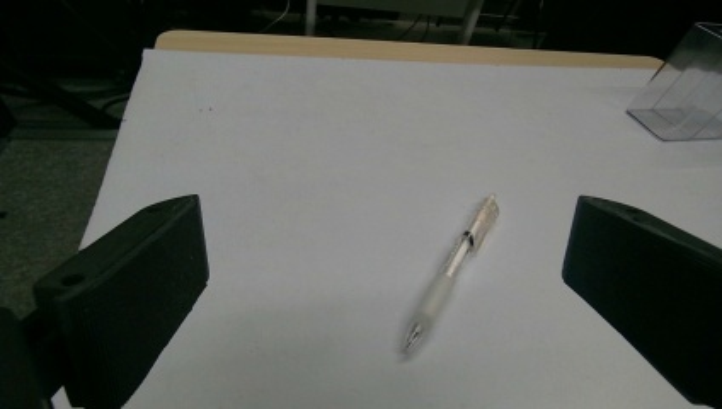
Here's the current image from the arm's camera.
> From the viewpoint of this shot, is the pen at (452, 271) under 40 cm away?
yes
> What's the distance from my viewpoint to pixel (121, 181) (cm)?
about 24.7 cm
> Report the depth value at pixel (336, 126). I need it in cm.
about 32.7 cm
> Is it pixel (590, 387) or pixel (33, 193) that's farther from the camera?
pixel (33, 193)
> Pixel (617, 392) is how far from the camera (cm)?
about 20.3 cm
